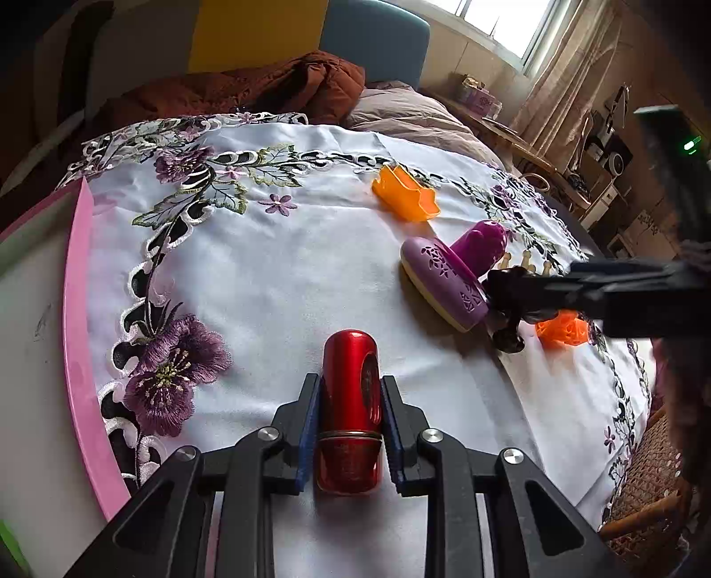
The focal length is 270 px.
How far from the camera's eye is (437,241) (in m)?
0.176

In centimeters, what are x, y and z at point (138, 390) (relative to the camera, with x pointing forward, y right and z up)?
(9.7, -9.9, -3.7)

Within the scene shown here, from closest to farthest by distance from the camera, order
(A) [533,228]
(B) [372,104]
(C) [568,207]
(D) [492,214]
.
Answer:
(D) [492,214], (A) [533,228], (B) [372,104], (C) [568,207]

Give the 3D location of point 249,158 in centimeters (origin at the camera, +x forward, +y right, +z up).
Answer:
(22.0, -9.6, 14.6)

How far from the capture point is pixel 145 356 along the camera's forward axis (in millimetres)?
106

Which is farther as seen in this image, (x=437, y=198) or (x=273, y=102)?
(x=273, y=102)

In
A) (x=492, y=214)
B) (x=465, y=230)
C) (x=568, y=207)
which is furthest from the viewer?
(x=568, y=207)

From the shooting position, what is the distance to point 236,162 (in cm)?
21.1

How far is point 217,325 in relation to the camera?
12.4 cm

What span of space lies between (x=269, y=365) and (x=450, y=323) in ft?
0.355

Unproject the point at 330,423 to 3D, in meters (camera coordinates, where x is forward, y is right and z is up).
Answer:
(0.095, -0.007, -0.042)

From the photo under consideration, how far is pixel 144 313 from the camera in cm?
11.9

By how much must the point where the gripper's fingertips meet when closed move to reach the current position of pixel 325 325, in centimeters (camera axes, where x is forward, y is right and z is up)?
(1.4, -1.3, 2.7)

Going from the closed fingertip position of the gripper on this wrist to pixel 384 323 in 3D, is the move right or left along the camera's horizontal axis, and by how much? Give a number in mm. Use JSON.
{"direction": "right", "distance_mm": 20}

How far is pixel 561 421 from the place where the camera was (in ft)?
0.495

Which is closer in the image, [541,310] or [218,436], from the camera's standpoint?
[218,436]

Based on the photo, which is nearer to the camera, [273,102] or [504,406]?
[504,406]

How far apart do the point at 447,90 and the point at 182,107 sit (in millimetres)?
1197

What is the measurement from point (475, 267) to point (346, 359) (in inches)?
4.55

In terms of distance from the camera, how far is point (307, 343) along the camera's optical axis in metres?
0.135

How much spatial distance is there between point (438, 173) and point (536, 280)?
239mm

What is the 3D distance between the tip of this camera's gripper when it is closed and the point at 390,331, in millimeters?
41

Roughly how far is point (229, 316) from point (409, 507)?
12.7 cm

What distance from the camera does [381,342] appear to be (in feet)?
0.487

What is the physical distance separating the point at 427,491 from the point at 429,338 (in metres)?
0.106

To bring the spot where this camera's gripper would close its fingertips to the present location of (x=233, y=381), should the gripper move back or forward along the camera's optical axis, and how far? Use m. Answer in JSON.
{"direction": "back", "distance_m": 0.019}

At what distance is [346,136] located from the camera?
305mm
